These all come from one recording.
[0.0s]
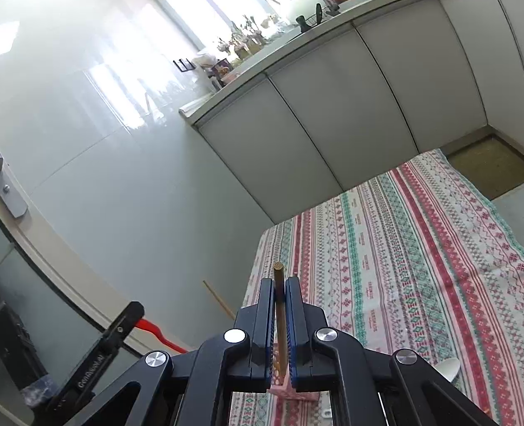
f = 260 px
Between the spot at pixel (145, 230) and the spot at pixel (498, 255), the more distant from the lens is the spot at pixel (145, 230).
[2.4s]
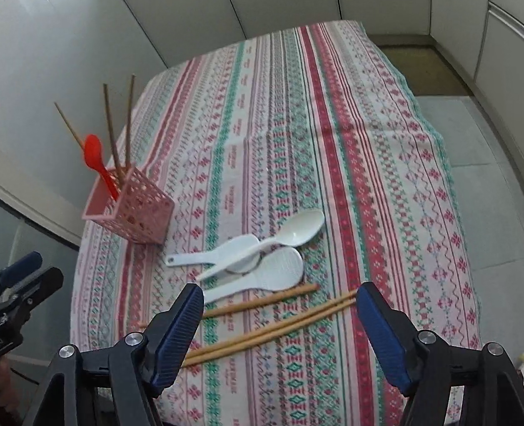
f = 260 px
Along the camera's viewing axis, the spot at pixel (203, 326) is 27.6 cm out.
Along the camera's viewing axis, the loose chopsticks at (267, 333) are 24.9 cm out.
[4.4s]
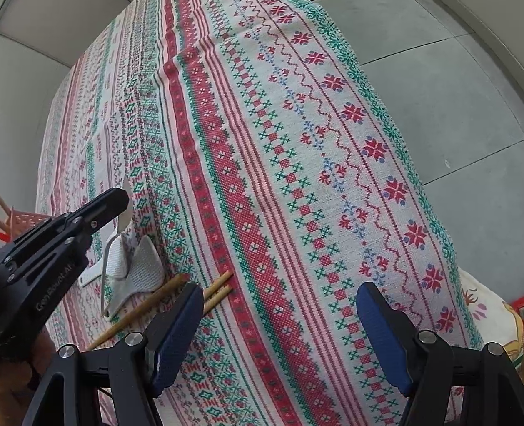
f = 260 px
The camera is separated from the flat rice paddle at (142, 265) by 21.6 cm.
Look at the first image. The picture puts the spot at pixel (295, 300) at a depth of 10.0 cm.
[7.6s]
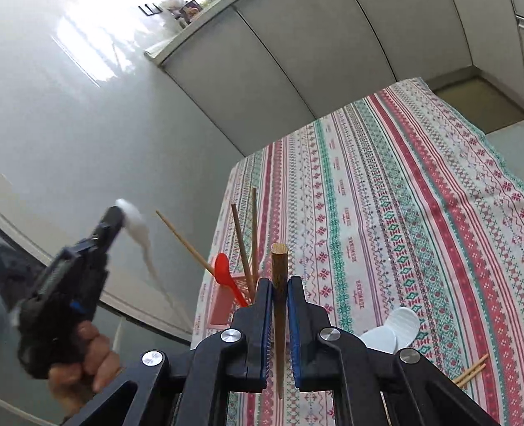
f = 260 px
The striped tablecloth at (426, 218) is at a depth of 31.1 cm.
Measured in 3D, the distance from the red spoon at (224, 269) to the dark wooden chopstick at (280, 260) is 16.7 cm.
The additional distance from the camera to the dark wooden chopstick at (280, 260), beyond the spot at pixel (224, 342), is 3.2 cm.
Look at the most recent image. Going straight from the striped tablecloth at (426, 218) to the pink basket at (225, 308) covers 30.9 cm.
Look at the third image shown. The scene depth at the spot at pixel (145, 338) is 7.6 cm.
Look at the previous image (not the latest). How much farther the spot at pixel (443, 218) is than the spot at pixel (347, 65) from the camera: 22.4 cm.
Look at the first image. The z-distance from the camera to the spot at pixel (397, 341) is 31.4 cm.
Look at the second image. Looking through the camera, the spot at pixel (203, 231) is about 33.3 cm away.
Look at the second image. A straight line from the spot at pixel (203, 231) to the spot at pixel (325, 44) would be 46.0 cm long.
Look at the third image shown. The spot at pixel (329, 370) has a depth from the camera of 14.1 cm.
